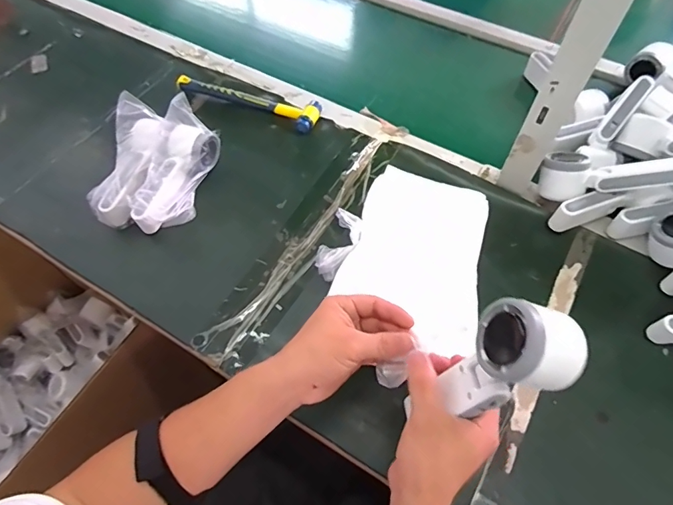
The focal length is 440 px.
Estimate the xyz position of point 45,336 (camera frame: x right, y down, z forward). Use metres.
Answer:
(-0.596, 0.172, 0.896)

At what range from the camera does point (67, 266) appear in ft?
1.860

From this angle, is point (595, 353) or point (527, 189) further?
point (527, 189)

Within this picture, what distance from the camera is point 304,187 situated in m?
0.642

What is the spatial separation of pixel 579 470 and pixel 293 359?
32.5cm

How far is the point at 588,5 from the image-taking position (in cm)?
39.5

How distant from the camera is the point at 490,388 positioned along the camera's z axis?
1.112 feet

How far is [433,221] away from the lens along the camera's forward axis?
54.4 cm

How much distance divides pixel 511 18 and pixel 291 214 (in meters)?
1.544

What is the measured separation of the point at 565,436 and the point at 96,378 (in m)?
0.616

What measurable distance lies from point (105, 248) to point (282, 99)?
35.8 centimetres

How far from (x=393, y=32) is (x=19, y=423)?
1070mm

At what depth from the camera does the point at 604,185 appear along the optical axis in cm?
55.8

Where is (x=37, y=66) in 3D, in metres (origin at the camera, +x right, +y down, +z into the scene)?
(-0.535, -0.334, 0.784)

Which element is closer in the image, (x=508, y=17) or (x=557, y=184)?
(x=557, y=184)

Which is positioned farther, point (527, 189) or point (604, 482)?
point (527, 189)

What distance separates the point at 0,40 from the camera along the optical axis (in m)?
0.806

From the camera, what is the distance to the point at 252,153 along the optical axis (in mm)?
672

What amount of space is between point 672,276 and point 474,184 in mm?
264

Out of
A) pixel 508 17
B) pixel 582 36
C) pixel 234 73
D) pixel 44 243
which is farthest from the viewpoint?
pixel 508 17

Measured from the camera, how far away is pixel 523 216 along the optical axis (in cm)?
59.3

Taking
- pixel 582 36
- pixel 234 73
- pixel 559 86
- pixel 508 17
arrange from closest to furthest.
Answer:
pixel 582 36 → pixel 559 86 → pixel 234 73 → pixel 508 17

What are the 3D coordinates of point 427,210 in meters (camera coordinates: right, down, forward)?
(0.114, -0.053, 0.548)
